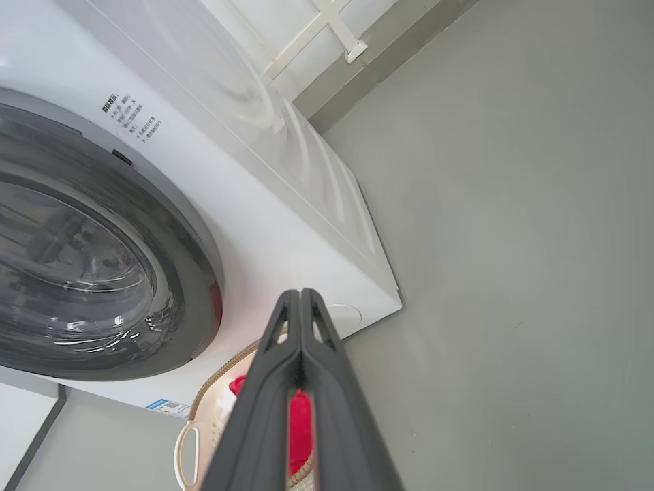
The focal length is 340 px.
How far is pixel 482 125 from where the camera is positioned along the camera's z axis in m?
0.682

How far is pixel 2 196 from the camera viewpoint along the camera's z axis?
0.326 m

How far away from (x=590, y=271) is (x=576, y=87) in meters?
0.344

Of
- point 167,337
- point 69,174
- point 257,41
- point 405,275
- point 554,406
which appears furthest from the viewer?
point 257,41

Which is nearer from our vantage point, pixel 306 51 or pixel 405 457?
pixel 405 457

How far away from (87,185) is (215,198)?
0.412 ft

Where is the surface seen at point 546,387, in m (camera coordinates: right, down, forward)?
(0.245, 0.160, 0.397)

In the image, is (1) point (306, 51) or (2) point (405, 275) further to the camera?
(1) point (306, 51)

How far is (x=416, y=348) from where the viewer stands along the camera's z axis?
1.716ft

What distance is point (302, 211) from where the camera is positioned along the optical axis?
1.374 ft

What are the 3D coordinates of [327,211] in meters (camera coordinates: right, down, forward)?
(0.000, -0.051, 0.503)

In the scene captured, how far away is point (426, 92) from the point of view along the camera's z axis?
2.839 ft

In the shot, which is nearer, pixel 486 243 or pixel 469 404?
pixel 469 404

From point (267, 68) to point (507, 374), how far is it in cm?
103.8

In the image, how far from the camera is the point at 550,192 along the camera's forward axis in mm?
518

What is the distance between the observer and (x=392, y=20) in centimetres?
104.8

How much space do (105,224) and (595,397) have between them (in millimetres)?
552

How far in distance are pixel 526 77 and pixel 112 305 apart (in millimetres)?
847

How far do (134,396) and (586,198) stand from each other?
0.853 metres

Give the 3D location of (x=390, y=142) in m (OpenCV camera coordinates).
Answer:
(0.156, -0.253, 0.848)

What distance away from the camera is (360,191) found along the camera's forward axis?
0.767m

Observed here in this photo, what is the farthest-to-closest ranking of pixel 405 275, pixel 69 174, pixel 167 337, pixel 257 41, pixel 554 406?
1. pixel 257 41
2. pixel 405 275
3. pixel 167 337
4. pixel 554 406
5. pixel 69 174

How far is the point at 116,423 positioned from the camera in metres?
1.001
